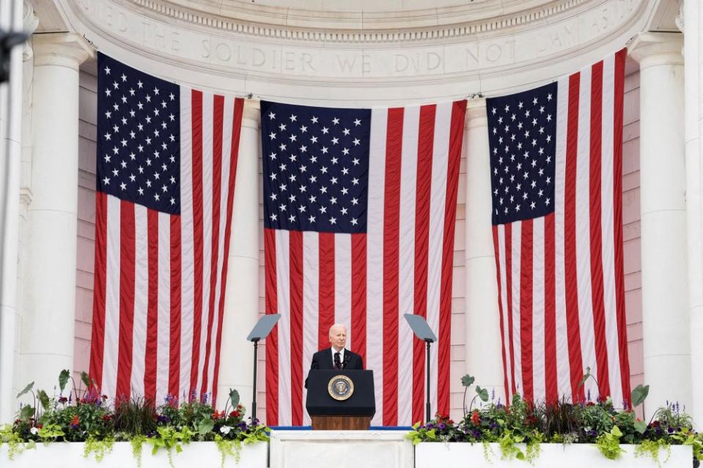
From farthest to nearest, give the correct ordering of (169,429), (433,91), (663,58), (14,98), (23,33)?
(433,91) → (663,58) → (14,98) → (169,429) → (23,33)

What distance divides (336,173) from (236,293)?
11.0ft

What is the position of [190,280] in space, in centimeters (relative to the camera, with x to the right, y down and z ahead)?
(-322, 92, 2189)

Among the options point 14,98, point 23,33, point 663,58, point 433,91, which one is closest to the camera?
point 23,33

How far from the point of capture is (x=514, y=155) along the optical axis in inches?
886

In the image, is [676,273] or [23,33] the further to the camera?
[676,273]

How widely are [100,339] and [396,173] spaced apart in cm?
724

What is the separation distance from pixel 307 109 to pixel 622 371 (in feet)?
28.6

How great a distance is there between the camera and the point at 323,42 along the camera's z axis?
24.3 m

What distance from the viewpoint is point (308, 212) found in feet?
76.5

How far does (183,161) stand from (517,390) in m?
8.15

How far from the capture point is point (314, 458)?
1375 centimetres

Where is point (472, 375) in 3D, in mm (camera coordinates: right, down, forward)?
(2482, 2903, 22469)

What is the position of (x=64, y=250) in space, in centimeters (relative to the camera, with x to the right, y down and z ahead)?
(-508, 30, 1934)

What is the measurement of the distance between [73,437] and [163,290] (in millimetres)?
8248

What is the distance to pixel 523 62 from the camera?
2322 cm

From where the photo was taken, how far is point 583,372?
807 inches

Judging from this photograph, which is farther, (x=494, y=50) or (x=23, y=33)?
(x=494, y=50)

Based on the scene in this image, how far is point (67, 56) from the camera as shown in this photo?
20141mm

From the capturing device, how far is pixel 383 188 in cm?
2347

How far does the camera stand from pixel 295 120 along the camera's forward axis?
77.3 feet

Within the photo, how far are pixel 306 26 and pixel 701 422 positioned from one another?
1271 centimetres

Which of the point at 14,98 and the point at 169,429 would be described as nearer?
the point at 169,429
